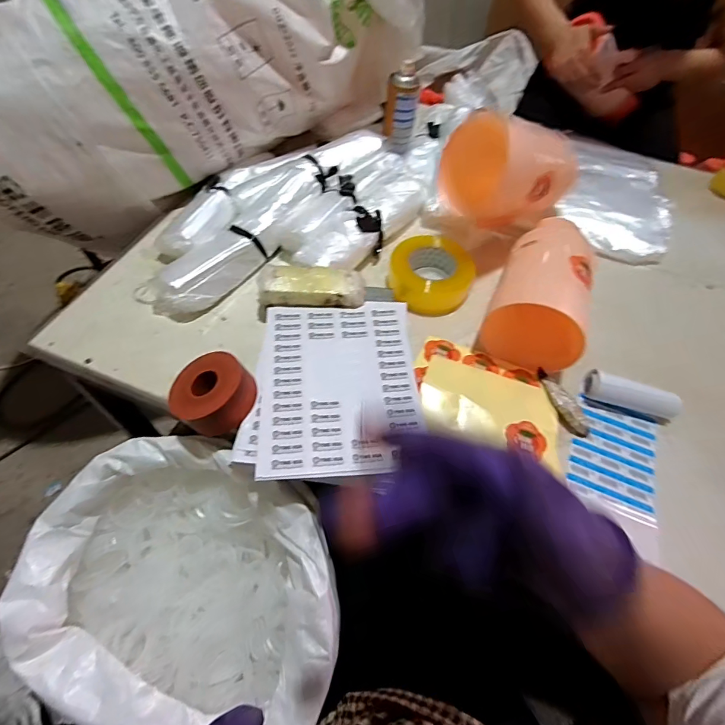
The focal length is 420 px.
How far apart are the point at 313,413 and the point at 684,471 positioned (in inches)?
20.95

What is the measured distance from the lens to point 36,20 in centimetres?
60.7

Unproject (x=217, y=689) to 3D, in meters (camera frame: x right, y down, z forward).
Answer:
(-0.178, 0.401, 0.509)

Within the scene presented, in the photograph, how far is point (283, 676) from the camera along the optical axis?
0.479m

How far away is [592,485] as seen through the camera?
53.1 centimetres

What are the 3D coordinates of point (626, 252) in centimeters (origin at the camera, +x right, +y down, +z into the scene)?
(49.1, -20.4, 77.1)

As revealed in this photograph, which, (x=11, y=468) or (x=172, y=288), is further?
(x=11, y=468)

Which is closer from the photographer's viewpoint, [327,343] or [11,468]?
[327,343]

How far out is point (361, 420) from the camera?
0.526 meters

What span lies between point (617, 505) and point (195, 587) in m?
0.566

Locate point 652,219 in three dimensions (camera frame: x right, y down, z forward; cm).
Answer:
(54.5, -26.9, 78.0)

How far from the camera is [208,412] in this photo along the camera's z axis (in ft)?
1.633

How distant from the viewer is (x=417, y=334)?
2.233ft

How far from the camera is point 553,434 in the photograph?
1.832 feet

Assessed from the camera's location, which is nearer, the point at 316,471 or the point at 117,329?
the point at 316,471

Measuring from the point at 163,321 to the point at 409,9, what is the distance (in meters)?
0.688

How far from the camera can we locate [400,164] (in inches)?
32.73

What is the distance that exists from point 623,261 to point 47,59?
3.263ft

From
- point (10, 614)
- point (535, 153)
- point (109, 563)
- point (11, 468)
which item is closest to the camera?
point (10, 614)

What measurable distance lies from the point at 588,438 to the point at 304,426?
0.386 meters

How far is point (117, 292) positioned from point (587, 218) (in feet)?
2.723

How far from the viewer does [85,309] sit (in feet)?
2.123

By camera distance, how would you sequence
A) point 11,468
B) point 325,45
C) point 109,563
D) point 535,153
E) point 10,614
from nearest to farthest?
1. point 10,614
2. point 109,563
3. point 535,153
4. point 325,45
5. point 11,468
